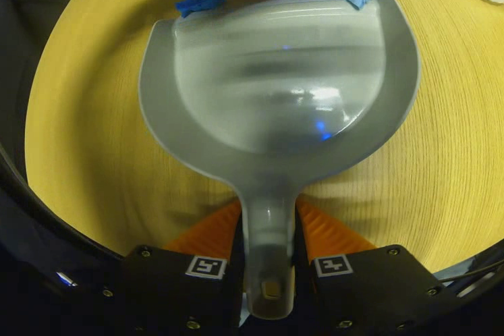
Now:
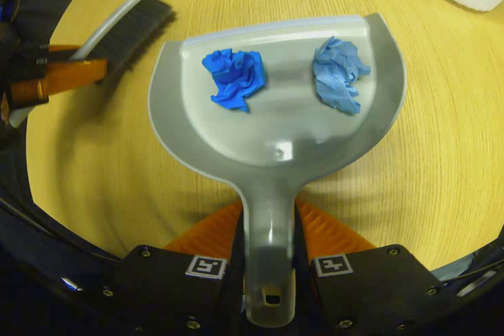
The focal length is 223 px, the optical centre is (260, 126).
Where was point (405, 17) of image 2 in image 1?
[426, 1]
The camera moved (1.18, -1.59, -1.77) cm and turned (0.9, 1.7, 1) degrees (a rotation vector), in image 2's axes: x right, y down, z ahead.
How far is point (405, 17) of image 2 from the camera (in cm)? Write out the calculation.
Same point in image 1: (426, 1)
Lens distortion: too large to triangulate
Estimated depth ≈ 16.0 cm
